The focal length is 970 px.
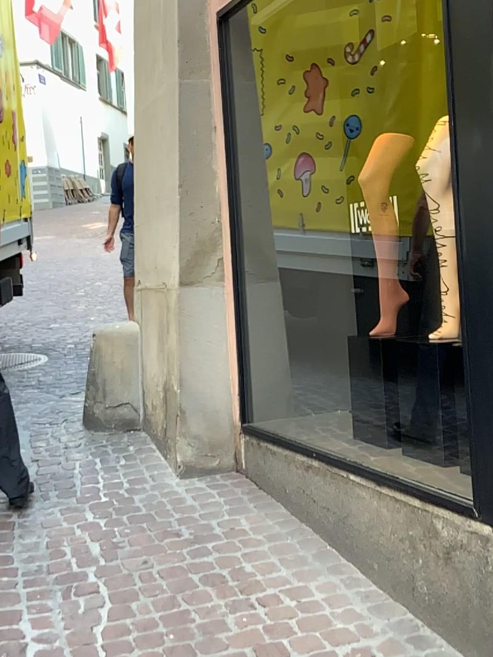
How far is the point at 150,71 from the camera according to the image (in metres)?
4.36

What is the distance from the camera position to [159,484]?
4099 mm

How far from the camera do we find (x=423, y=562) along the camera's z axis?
9.24 ft

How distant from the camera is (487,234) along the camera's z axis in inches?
92.3

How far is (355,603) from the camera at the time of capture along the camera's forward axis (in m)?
2.99

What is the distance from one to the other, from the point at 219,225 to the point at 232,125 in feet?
1.46

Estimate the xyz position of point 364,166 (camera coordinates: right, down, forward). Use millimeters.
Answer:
(437, -600, 3550)

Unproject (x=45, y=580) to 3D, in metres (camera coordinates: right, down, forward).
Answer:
(-0.65, 0.81, 3.23)

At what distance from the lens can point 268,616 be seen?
9.62 feet

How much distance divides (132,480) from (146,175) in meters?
1.39

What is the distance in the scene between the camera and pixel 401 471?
9.91 ft

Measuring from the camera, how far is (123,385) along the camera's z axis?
188 inches

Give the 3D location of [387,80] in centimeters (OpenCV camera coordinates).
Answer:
(57, -101, 388)

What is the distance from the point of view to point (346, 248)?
4.24 m
